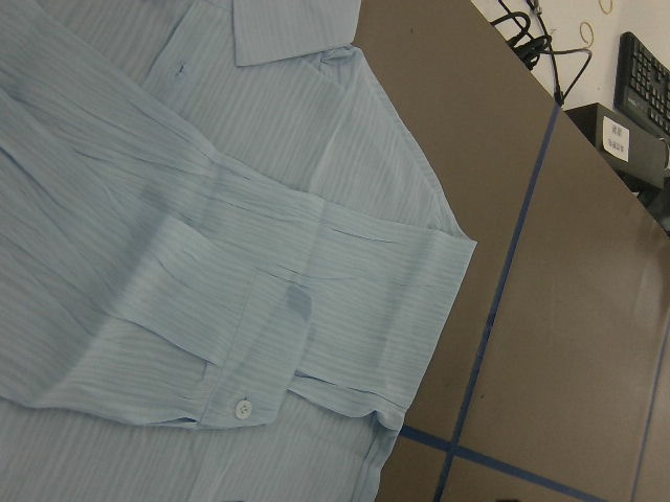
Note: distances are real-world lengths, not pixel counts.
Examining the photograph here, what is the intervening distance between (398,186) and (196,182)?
179 millimetres

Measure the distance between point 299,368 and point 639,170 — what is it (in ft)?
2.259

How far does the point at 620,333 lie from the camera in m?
0.653

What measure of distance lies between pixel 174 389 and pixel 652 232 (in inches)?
27.72

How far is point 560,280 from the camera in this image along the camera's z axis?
569 millimetres

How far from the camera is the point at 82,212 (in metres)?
0.277

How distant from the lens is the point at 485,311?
489 millimetres

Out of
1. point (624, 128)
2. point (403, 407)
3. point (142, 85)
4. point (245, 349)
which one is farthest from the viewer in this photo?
point (624, 128)

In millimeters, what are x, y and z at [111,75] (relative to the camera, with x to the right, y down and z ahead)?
(-132, -105, 288)

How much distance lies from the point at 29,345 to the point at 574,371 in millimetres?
563

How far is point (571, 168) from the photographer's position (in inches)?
22.90

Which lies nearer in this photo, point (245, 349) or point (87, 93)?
point (87, 93)

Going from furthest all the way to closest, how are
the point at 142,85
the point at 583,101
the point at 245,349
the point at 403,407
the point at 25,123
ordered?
the point at 583,101 > the point at 403,407 > the point at 245,349 > the point at 142,85 > the point at 25,123

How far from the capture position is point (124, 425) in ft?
0.959

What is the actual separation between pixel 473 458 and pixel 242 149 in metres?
0.368

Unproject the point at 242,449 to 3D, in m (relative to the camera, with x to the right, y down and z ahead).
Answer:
(-0.064, 0.135, 0.335)

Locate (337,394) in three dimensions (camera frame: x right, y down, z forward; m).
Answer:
(0.002, 0.108, 0.373)

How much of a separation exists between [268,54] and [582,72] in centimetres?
65.4

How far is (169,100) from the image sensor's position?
307 millimetres

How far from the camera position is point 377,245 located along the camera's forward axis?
40.6 cm

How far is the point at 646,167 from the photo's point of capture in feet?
2.577

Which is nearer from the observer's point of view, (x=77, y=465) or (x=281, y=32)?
(x=77, y=465)

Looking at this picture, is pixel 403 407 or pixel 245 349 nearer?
pixel 245 349
